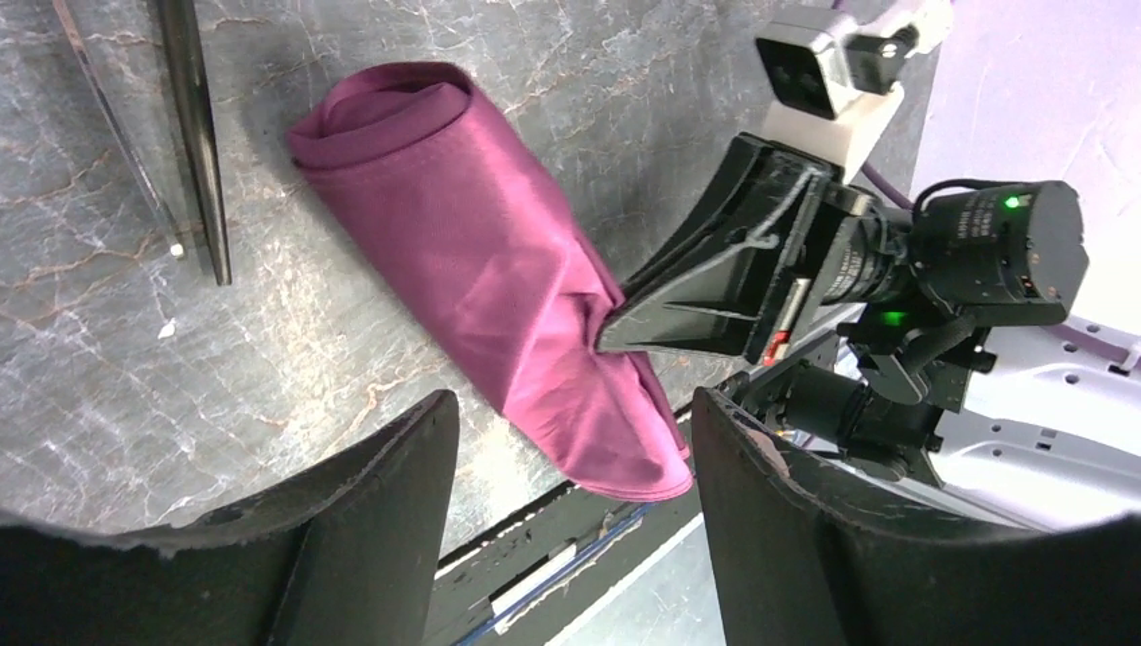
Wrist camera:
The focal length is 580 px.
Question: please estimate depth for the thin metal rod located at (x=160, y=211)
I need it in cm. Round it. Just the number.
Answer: 18

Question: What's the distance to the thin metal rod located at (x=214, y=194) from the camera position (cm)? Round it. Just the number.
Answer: 18

